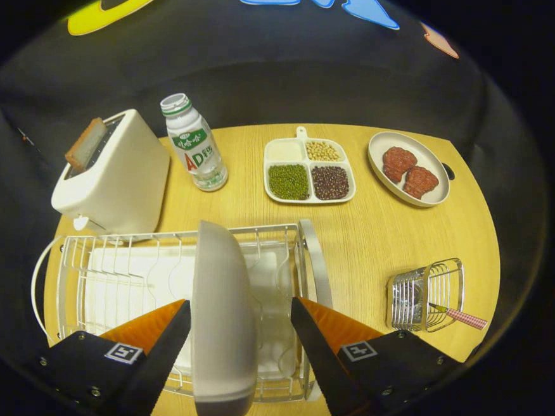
The spot at [285, 121] further away than the drink bottle located at [195, 143]?
Answer: Yes
Find the real distance, not the image one, between the spot at [372, 102] and the drink bottle located at [195, 143]. Measure in centimetres.
Answer: 41.7cm
between the oval plate located at [377, 151] and the cream toaster located at [114, 178] which is further from camera
Answer: The oval plate
Which of the spot at [372, 102] or the spot at [178, 288] is the shorter distance from the camera?
Answer: The spot at [178, 288]
Depth to the spot at [145, 137], please. Measure in centimetres.
Answer: 27.8cm
What's the depth to the spot at [105, 208], in centimetres?
Answer: 19.5cm
Tell me how far into the scene the spot at [184, 135] sits, measured from the camera. Measure in centimetres.
Answer: 22.9cm
